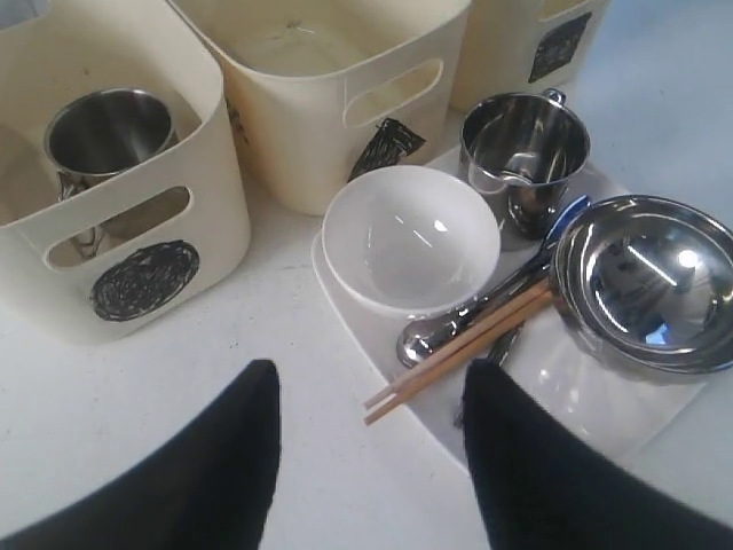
[request] For the spoon at (428, 332), what's the left/right correction for the gripper in inches?
[reply] Maybe 1.6 in right.
